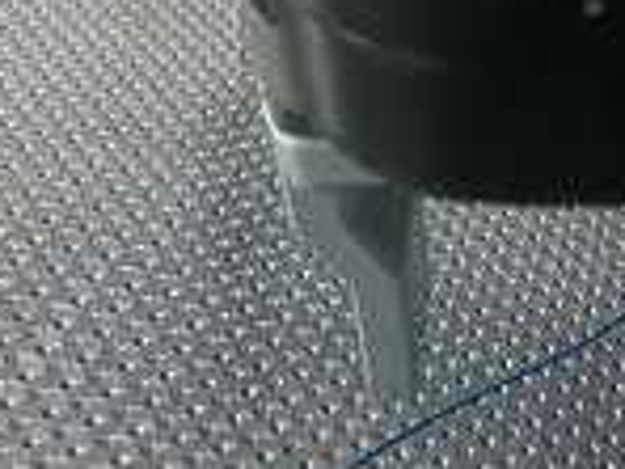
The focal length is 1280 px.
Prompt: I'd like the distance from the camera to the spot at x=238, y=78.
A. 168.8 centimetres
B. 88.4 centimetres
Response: B

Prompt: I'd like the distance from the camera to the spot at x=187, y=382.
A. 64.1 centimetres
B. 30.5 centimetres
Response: A

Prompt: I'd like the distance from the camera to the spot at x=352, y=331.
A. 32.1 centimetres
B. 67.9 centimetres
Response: B

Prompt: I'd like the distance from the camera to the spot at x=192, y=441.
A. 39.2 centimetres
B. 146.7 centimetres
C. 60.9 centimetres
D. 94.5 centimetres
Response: C

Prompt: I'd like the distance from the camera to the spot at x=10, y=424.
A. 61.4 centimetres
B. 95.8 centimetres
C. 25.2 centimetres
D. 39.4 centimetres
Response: A

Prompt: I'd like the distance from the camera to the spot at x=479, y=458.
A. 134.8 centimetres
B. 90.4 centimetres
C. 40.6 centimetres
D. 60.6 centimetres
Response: D

